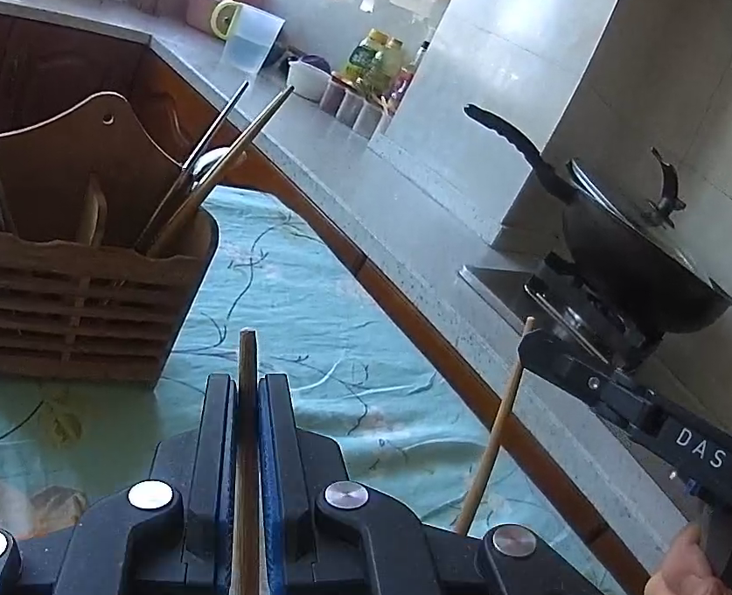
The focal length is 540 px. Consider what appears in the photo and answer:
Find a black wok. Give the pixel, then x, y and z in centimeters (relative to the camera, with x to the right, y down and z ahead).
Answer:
(634, 259), at (37.7, -4.3, 69.7)

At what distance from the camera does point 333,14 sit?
1626 mm

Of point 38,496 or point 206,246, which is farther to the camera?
point 206,246

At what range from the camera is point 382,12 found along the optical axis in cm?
147.1

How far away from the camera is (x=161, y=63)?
1236 mm

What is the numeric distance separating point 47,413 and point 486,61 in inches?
40.06

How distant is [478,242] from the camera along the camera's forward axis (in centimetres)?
95.7

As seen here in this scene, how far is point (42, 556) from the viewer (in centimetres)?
6.2

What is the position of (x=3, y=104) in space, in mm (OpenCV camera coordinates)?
(-930, -500, 1135)

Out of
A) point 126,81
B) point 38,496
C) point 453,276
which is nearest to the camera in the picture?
point 38,496

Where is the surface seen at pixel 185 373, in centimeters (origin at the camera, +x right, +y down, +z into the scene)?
(-14.4, 6.3, 42.6)

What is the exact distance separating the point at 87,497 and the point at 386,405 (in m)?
0.302

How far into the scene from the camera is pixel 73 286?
0.299 m

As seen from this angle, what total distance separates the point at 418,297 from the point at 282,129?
48.6 centimetres

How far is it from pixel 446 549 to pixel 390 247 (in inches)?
25.69

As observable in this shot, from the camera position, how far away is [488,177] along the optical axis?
1.048 metres

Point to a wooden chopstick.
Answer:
(247,351)

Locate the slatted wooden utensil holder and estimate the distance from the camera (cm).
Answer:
(83, 303), 30.9 cm

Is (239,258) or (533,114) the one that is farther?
(533,114)

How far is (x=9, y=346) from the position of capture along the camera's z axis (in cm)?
30.4
